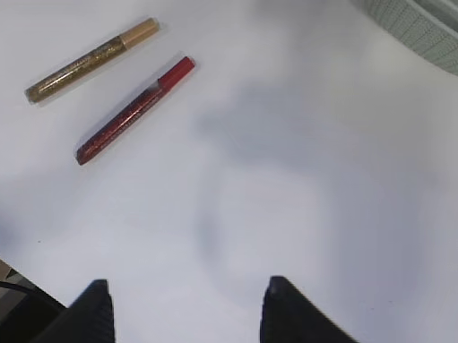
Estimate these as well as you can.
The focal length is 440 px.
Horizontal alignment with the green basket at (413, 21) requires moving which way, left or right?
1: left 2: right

2

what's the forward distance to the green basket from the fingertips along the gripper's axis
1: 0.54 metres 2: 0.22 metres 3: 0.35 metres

2

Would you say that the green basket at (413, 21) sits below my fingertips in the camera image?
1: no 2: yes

1

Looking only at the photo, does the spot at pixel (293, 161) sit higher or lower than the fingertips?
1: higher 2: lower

1

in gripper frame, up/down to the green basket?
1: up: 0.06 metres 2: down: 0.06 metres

1

